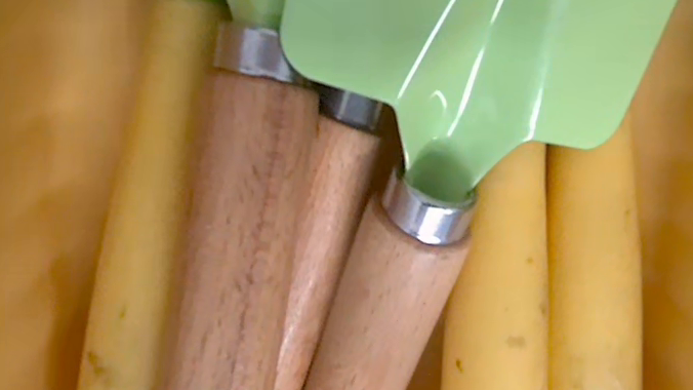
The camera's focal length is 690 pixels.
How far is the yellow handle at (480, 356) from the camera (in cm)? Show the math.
True size ≈ 2.2 cm
Edges: (442, 355), (548, 359)
Apparent size = √((548 - 442)² + (359 - 355)²) = 106 px
Distance = focal length · true size / apparent size = 690 · 2.2 / 106 = 14.3 cm
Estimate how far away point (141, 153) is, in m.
0.14
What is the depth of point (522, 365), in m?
0.15
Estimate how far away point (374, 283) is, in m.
0.14
